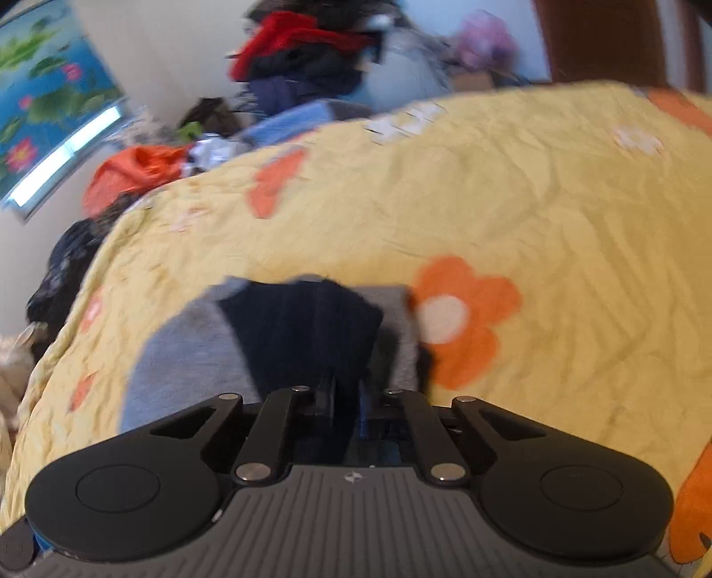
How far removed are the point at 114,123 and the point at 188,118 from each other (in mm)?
601

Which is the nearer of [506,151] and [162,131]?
[506,151]

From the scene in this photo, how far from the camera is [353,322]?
0.503ft

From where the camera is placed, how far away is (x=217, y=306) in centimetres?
20.9

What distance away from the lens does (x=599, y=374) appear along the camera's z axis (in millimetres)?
130

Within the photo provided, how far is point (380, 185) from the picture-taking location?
1.034ft

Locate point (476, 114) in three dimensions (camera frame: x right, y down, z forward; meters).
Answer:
(0.150, -0.220, 0.334)

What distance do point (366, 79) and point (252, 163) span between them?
3.818 ft

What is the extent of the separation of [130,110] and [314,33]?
165.9cm

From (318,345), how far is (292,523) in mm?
106

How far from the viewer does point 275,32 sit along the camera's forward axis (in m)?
1.094

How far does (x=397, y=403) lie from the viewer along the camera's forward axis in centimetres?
9.2

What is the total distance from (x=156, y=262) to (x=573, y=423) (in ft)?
1.661

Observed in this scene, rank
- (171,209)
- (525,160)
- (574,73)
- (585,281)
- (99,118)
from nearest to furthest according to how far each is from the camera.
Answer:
(585,281), (525,160), (171,209), (574,73), (99,118)

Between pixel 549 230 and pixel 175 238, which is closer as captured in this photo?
pixel 549 230

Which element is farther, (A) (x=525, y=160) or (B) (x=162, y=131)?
(B) (x=162, y=131)

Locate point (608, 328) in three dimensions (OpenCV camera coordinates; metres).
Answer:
(0.140, 0.017, 0.140)

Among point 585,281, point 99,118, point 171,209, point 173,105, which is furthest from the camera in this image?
point 173,105

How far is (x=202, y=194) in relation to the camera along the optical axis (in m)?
0.516

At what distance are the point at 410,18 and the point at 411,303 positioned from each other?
2079 mm

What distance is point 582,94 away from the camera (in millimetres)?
292

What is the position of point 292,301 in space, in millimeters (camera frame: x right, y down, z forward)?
(-32, 2, 178)

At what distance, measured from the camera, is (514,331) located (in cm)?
16.9
